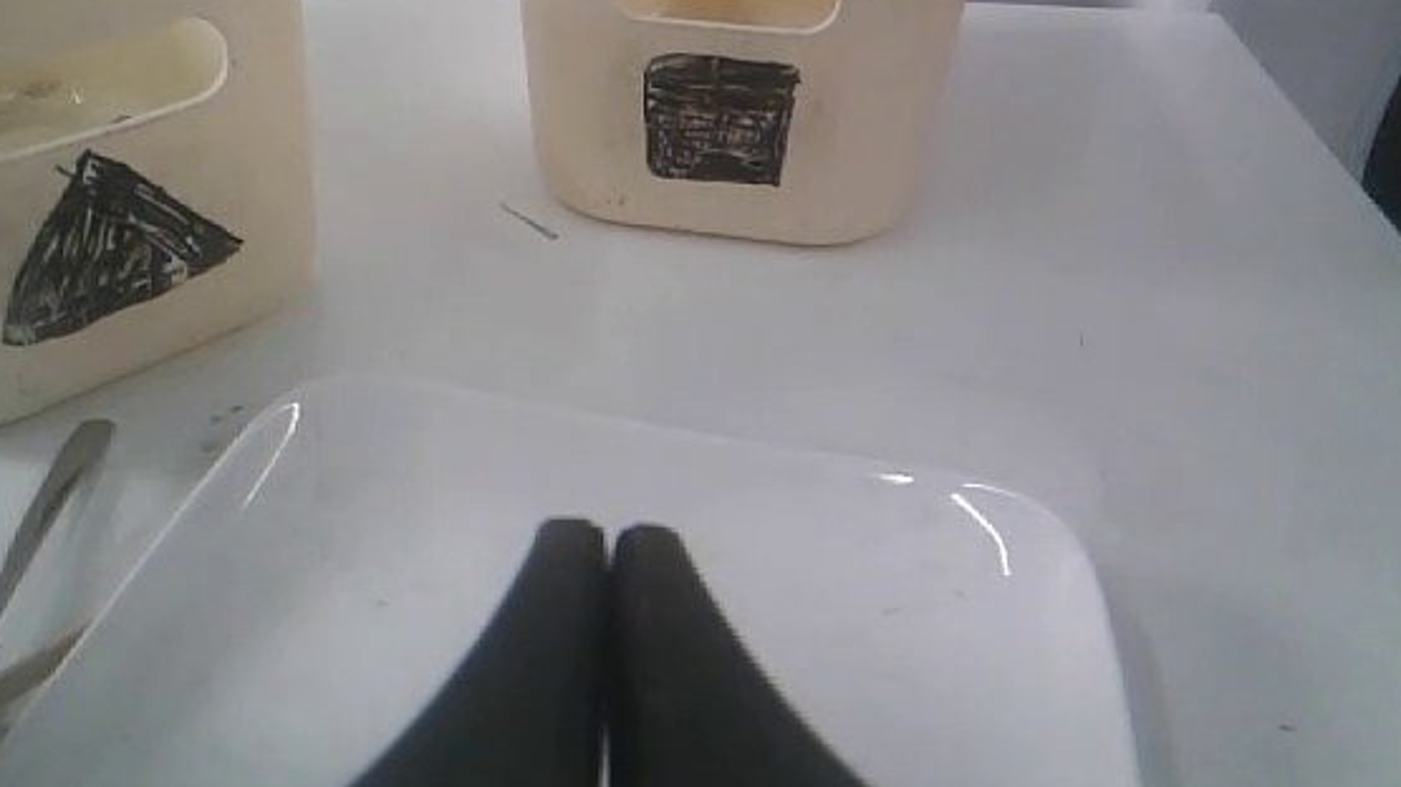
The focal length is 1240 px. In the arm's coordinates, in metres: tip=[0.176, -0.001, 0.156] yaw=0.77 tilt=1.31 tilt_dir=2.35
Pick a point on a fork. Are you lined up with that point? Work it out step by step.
Fork: pixel (29, 530)
Going straight down, the gripper lands: below the picture
Offset right in the picture ≈ -0.180 m
Offset up in the picture ≈ 0.192 m
Picture right, in the arm's axes = (cos(yaw), sin(yaw)) = (cos(0.77), sin(0.77)) = (0.718, 0.696)
Picture up, in the arm's axes = (-sin(yaw), cos(yaw)) = (-0.696, 0.718)
Move = offset right * picture right + offset up * picture up = -0.180 * (0.718, 0.696) + 0.192 * (-0.696, 0.718) = (-0.263, 0.013) m
Goal = tip + move = (0.176, -0.001) + (-0.263, 0.013) = (-0.087, 0.012) m
Distance to move = sqrt((-0.263)^2 + 0.013^2) = 0.263 m
Lined up (within 0.02 m)? 0.263 >= 0.02, so no
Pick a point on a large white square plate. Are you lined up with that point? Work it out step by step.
Large white square plate: pixel (864, 578)
Going straight down, the gripper lands: below the picture
Offset right in the picture ≈ 0.074 m
Offset up in the picture ≈ 0.171 m
Picture right, in the arm's axes = (cos(yaw), sin(yaw)) = (cos(0.77), sin(0.77)) = (0.718, 0.696)
Picture up, in the arm's axes = (-sin(yaw), cos(yaw)) = (-0.696, 0.718)
Move = offset right * picture right + offset up * picture up = 0.074 * (0.718, 0.696) + 0.171 * (-0.696, 0.718) = (-0.066, 0.174) m
Goal = tip + move = (0.176, -0.001) + (-0.066, 0.174) = (0.110, 0.173) m
Distance to move = sqrt((-0.066)^2 + 0.174^2) = 0.186 m
Lined up (within 0.02 m)? 0.186 >= 0.02, so no
